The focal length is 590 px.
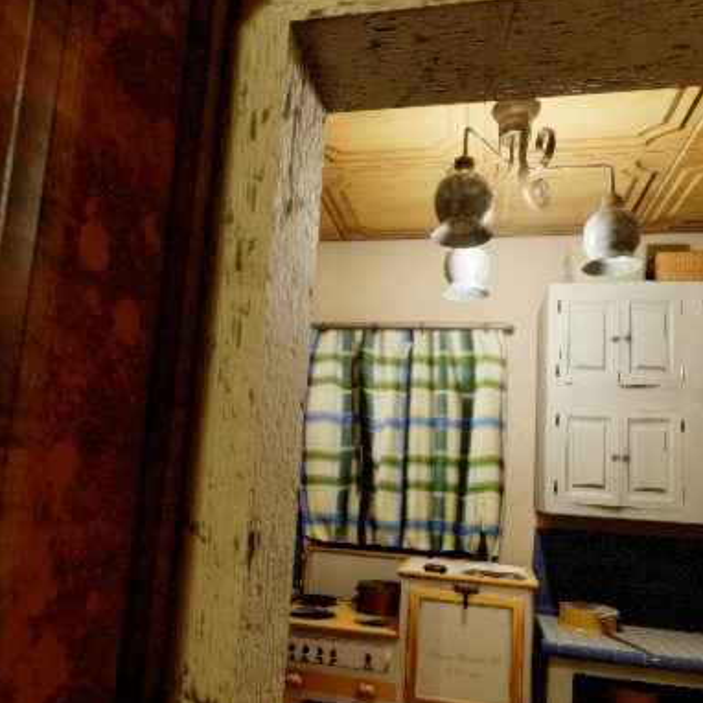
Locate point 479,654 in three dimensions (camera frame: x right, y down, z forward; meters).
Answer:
(0.56, 1.33, 2.47)

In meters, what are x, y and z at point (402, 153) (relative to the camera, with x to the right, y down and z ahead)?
(0.23, -0.88, 2.76)

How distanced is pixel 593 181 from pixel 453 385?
1.24m

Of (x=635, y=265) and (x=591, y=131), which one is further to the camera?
(x=591, y=131)

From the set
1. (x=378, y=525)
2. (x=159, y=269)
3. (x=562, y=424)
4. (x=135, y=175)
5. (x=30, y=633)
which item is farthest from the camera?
(x=378, y=525)

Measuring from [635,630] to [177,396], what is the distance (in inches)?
113

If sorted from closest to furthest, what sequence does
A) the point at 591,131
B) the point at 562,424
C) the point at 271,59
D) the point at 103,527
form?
the point at 103,527 → the point at 271,59 → the point at 591,131 → the point at 562,424

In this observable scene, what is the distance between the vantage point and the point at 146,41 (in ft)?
2.34

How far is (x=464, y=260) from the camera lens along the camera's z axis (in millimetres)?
2529

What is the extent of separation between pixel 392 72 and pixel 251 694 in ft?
3.24

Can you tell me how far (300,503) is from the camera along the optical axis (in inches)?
132

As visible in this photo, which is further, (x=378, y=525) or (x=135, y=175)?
(x=378, y=525)

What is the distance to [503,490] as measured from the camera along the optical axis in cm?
315

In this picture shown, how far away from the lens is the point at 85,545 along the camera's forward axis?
0.59 m

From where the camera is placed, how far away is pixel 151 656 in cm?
70

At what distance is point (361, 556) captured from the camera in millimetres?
3234

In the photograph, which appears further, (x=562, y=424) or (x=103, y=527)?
(x=562, y=424)

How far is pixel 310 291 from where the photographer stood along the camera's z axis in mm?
1042

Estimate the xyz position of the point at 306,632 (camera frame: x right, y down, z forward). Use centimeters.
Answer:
(-21, 132, 265)

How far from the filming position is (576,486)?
2695 mm

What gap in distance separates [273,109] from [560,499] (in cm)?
235

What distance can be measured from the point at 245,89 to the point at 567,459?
2346 mm

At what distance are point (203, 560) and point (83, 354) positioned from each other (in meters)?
0.33
